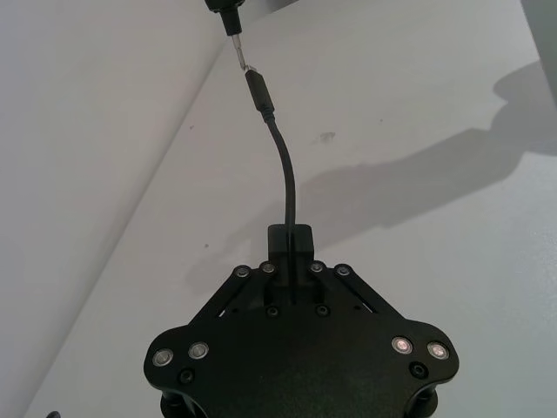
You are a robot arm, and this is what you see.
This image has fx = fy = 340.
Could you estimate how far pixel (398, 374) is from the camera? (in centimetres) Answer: About 9.6 cm
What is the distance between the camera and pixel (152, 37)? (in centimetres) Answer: About 68.0 cm
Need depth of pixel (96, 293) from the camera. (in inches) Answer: About 18.3 in
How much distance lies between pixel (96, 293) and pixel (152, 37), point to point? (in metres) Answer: About 0.508 m
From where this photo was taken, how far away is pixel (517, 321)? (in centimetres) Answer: About 21.1 cm
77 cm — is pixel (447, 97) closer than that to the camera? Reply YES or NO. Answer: YES
